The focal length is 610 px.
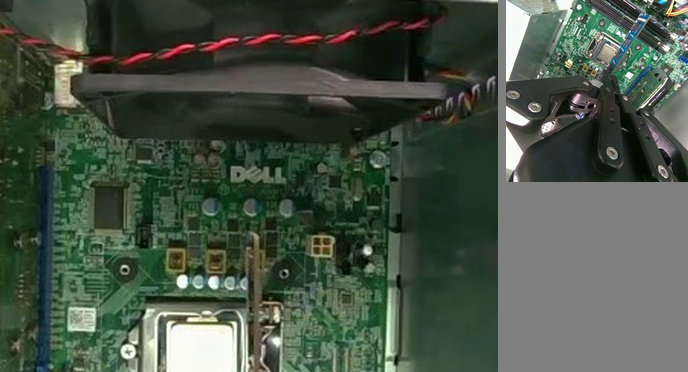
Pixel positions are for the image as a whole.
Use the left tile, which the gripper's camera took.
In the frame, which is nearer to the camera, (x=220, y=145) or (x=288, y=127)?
(x=288, y=127)

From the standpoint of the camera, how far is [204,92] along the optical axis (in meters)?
0.144

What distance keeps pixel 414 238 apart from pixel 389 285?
3.0cm

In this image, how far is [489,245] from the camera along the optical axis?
0.209 metres

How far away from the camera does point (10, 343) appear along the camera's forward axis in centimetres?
22.5

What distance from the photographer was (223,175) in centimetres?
28.7

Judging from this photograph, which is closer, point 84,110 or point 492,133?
point 492,133

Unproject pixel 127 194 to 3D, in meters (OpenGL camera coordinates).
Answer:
(-0.057, -0.004, -0.283)

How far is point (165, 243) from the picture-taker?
283 millimetres

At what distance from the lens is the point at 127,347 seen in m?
0.276

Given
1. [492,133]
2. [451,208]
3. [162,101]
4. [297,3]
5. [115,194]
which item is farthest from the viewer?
[115,194]

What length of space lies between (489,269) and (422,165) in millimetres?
77

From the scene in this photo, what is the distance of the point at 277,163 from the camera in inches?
11.41

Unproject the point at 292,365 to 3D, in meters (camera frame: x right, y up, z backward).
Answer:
(0.021, -0.086, -0.285)

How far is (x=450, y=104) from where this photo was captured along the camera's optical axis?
0.814 ft

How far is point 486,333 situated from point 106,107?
0.146 metres

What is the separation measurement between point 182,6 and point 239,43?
0.054ft
